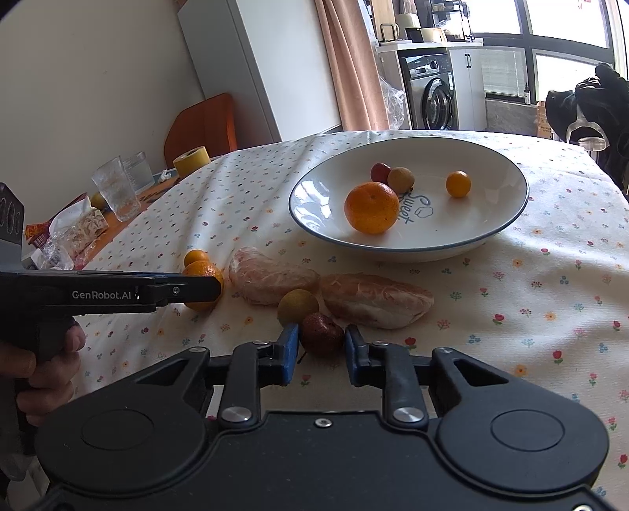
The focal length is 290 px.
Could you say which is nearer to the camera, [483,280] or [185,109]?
[483,280]

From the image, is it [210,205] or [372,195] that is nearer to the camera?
[372,195]

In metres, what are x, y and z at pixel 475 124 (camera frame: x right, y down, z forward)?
(1.292, -1.143, 2.039)

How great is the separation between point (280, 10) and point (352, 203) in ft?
3.614

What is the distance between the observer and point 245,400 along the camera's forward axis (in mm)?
62

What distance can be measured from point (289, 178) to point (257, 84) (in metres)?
0.797

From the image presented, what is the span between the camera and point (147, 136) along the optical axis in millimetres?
1139

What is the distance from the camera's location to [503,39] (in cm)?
161.5

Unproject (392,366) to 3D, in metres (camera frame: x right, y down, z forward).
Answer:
(0.020, 0.031, 0.080)

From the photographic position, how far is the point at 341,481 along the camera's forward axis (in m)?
0.039

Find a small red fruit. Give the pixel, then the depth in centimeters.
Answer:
[322, 335], 13.0 centimeters

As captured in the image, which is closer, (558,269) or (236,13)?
(558,269)

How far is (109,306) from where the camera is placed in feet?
0.406

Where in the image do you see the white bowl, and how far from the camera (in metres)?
[471, 220], 0.219 metres

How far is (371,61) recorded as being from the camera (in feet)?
3.533

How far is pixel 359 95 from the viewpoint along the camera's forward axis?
1125mm

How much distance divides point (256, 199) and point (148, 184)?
500mm

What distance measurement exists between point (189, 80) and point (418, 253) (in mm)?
1529

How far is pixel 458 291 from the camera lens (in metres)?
0.178

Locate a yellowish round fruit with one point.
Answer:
(298, 306)
